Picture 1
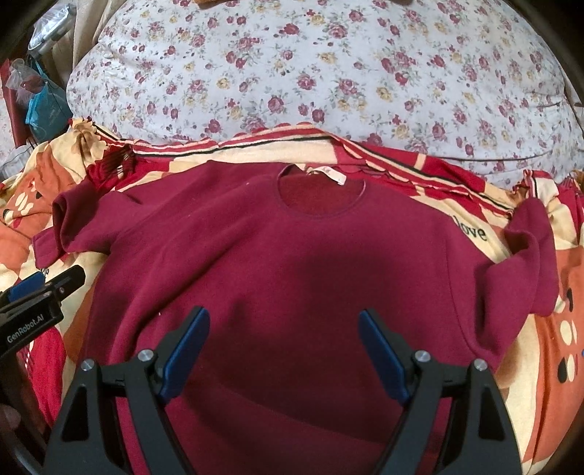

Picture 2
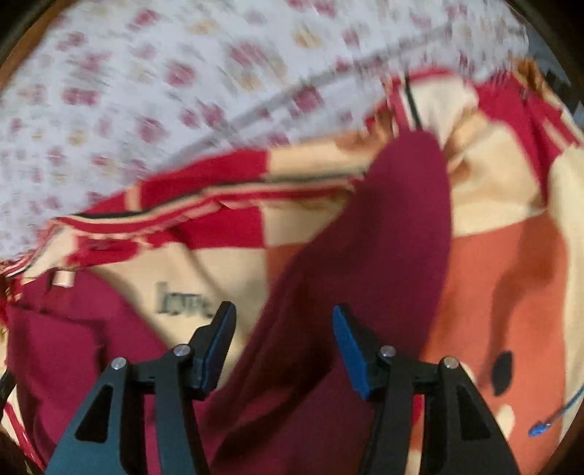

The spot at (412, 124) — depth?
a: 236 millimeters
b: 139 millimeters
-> b
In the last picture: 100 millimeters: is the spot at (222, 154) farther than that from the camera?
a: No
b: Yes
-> b
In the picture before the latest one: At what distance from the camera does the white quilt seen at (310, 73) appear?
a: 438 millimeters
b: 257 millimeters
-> b
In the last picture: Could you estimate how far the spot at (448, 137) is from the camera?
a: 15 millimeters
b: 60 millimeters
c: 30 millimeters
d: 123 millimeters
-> d
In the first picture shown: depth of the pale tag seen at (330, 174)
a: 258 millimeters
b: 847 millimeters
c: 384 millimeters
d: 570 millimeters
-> a
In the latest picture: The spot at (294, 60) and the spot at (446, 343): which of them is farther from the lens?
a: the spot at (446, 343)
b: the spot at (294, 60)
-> b
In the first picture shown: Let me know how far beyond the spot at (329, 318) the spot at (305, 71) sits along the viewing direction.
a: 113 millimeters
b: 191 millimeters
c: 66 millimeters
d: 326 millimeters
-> a
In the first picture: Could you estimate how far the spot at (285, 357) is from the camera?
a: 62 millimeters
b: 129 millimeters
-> b
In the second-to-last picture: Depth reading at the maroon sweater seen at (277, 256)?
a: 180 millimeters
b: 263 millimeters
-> a
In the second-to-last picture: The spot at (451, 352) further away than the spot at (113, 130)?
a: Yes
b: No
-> b
